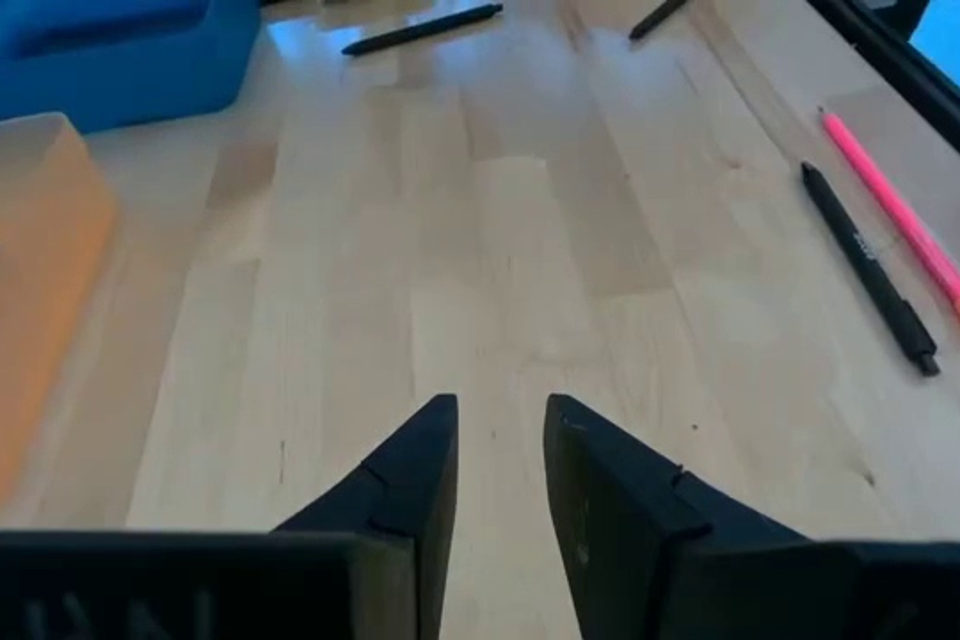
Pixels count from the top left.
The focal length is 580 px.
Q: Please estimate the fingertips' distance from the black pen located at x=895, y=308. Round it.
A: About 26 cm.
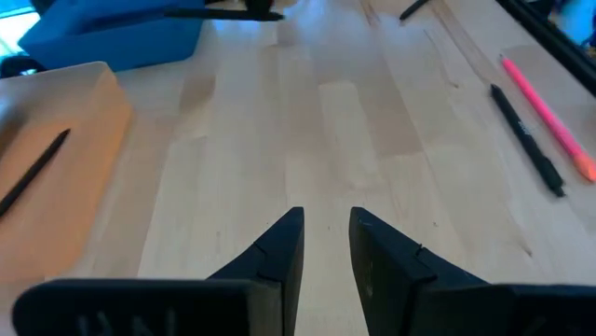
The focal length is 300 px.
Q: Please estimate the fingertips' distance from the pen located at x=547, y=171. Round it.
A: About 26 cm.
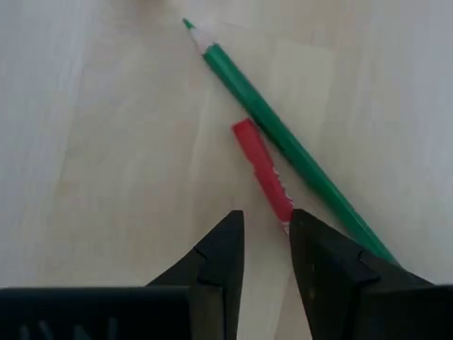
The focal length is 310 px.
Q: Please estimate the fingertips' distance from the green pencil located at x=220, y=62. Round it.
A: About 6 cm.
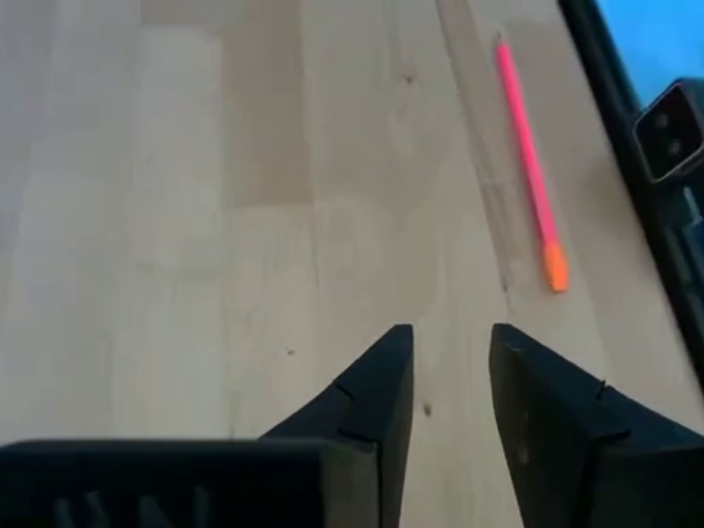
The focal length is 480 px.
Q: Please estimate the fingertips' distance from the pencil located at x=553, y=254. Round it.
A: About 16 cm.
